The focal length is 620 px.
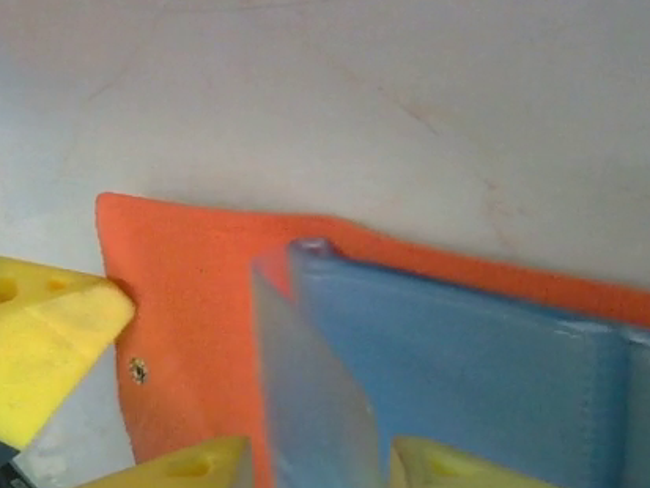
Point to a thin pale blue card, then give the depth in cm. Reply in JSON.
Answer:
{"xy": [323, 416], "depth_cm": 13.3}

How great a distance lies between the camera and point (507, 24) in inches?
3.39

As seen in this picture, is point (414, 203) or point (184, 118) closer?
point (414, 203)

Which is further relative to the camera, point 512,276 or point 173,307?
point 173,307

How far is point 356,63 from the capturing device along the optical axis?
0.107 m

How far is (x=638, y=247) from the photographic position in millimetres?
84

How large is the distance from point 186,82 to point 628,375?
108mm

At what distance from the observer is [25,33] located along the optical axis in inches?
7.59

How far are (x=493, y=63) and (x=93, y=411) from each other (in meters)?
0.234

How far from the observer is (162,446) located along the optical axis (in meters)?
0.196

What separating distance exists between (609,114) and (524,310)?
0.102ft

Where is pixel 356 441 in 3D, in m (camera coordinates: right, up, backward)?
(0.006, -0.041, -0.128)

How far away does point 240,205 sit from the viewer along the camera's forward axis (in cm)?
14.3

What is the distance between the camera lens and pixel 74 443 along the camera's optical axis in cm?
29.9

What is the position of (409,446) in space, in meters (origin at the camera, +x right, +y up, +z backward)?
(0.012, -0.028, -0.086)

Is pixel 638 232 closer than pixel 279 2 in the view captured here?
Yes

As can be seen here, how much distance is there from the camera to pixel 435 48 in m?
0.095
